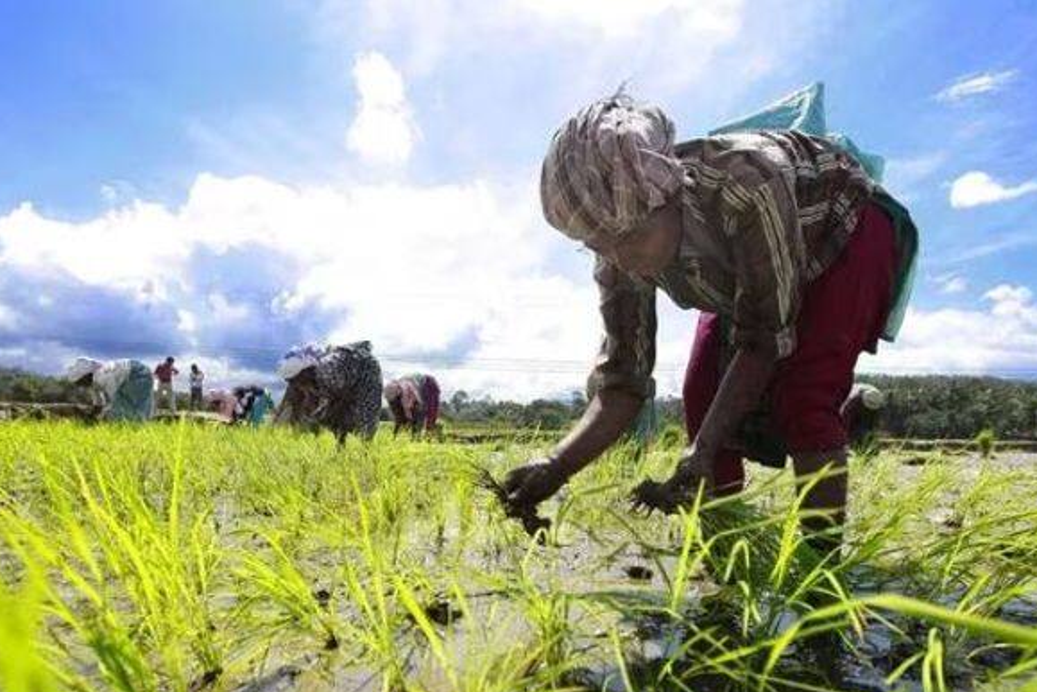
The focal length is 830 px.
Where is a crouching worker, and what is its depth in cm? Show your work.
Location: (724, 264)
Edge pixels: (663, 113), (814, 526)
Span in pixels = sqrt((814 - 663)^2 + (526 - 113)^2) = 440 px
Real span: about 77.3 cm
Depth = focal length * real span / span in pixels = 830 * 77.3 / 440 = 145.8 cm
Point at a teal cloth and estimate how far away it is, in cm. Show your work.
Location: (873, 165)
Edge pixels: (783, 99), (912, 293)
Span in pixels = sqrt((912 - 783)^2 + (293 - 99)^2) = 233 px
Real span: about 52.0 cm
Depth = focal length * real span / span in pixels = 830 * 52.0 / 233 = 185.2 cm
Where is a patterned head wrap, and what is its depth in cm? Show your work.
Location: (609, 169)
Edge pixels: (550, 223), (665, 115)
Span in pixels = sqrt((665 - 550)^2 + (223 - 115)^2) = 158 px
Real span: about 25.3 cm
Depth = focal length * real span / span in pixels = 830 * 25.3 / 158 = 132.9 cm
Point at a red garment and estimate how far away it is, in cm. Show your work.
Location: (817, 348)
Edge pixels: (717, 484), (892, 226)
Span in pixels = sqrt((892 - 717)^2 + (484 - 226)^2) = 312 px
Real span: about 58.6 cm
Depth = focal length * real span / span in pixels = 830 * 58.6 / 312 = 155.9 cm
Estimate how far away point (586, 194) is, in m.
1.342
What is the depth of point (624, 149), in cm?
132.0
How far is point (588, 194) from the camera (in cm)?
134.0
